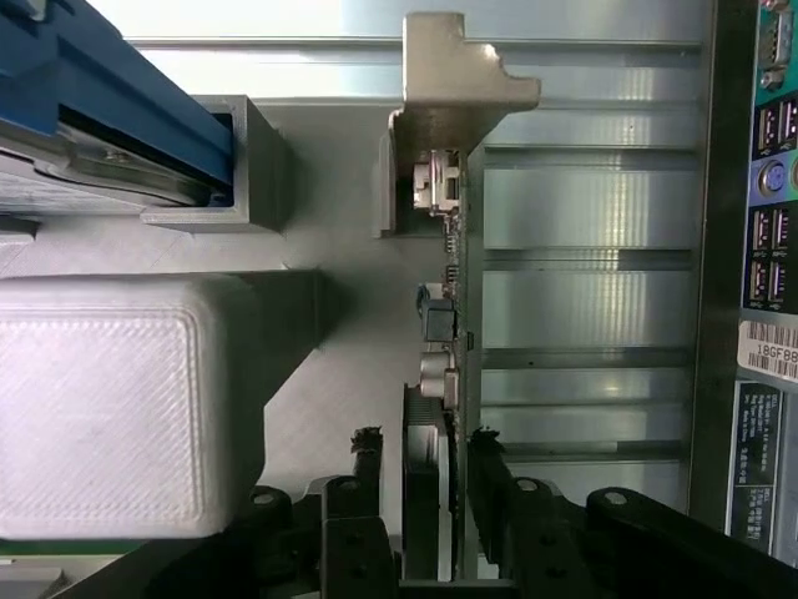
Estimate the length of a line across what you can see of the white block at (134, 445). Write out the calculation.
Real size ~ 2.8 cm
Edge pixels: (134, 276), (134, 537)
Apparent size = 537 - 276 = 261 px
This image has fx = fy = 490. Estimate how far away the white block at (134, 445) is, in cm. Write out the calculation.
Distance = focal length * real size / apparent size = 490 * 2.8 / 261 = 5.3 cm
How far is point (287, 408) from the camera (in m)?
0.195
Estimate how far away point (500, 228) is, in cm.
19.4
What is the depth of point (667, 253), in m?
0.194
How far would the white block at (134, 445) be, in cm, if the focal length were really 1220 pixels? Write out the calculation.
Distance = focal length * real size / apparent size = 1220 * 2.8 / 261 = 13.1 cm
